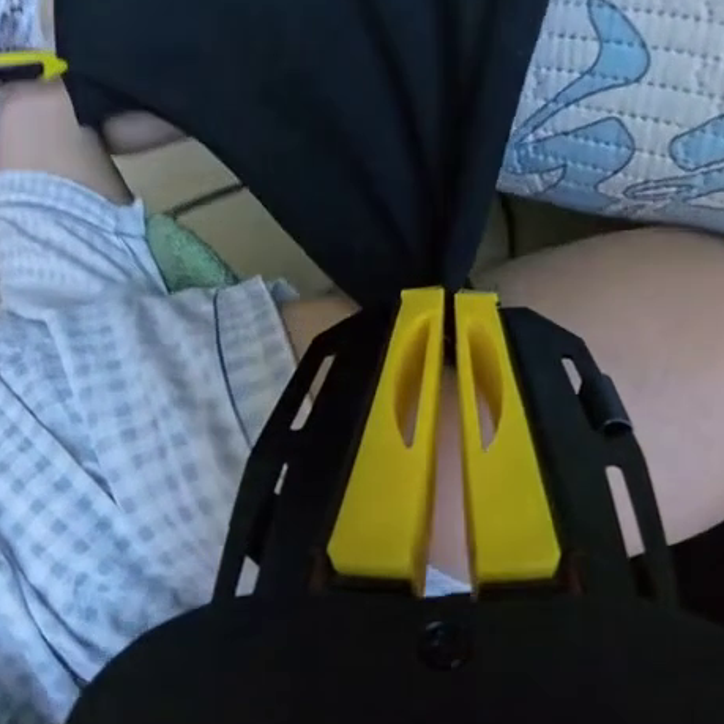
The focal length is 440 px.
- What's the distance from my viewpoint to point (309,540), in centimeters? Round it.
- 7 cm.
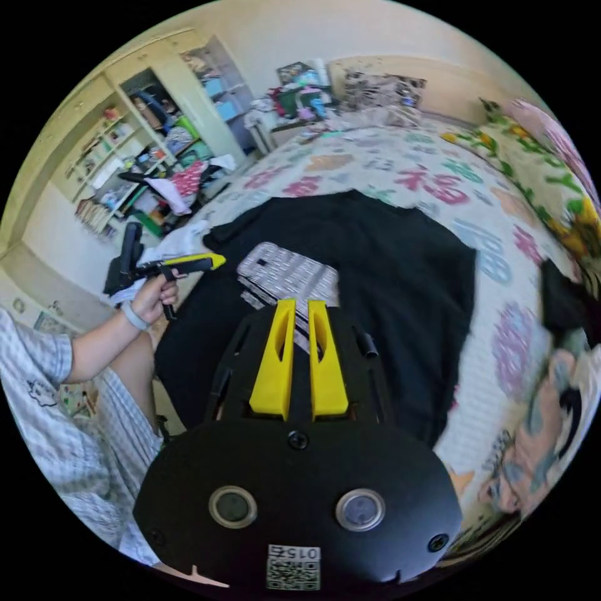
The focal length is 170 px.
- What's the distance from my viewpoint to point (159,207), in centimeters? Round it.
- 163 cm.
